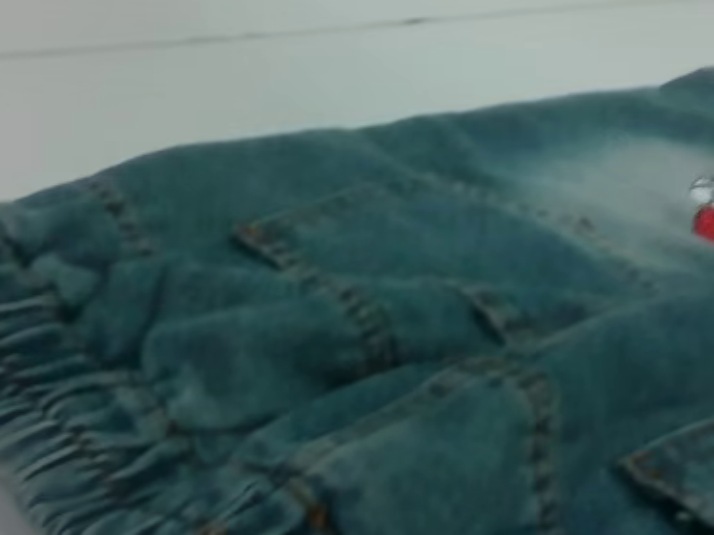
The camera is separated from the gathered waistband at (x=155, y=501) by 0.270 m.
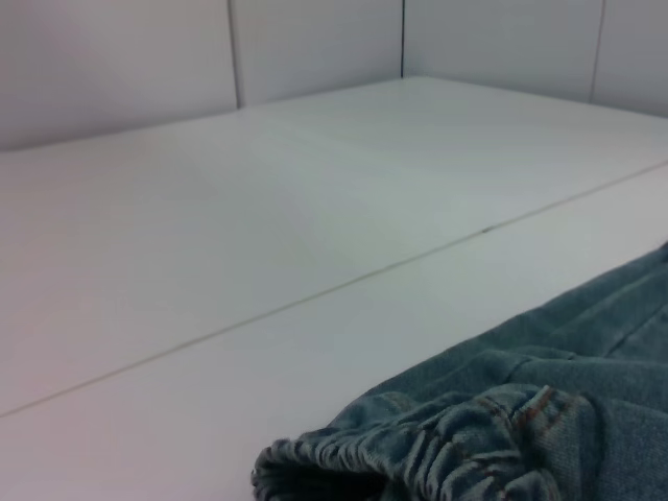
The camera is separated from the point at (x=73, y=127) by 0.893 m.
